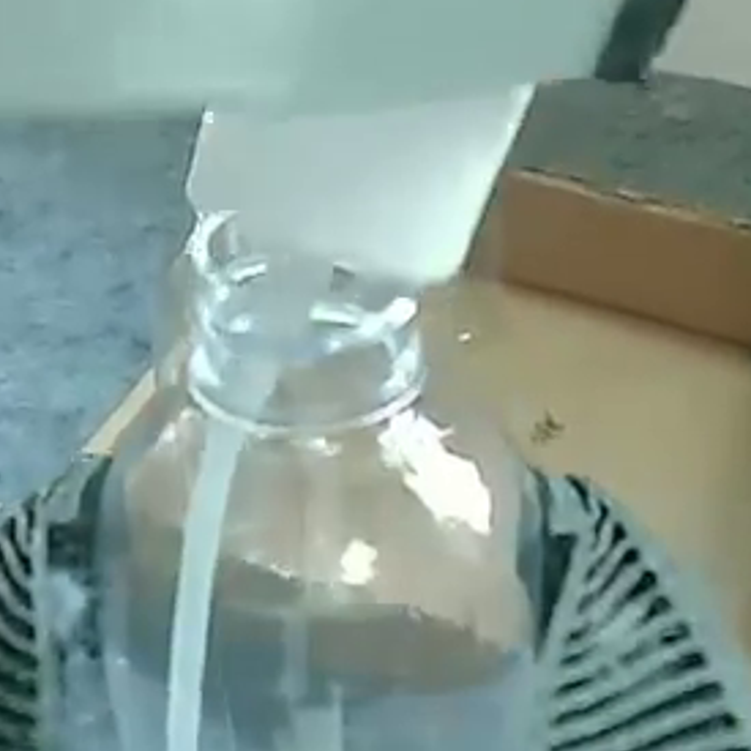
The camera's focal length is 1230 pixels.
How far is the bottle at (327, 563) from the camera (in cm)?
11.0
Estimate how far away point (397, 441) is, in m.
0.105
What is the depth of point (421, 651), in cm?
10.9
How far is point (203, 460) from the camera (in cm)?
10.5
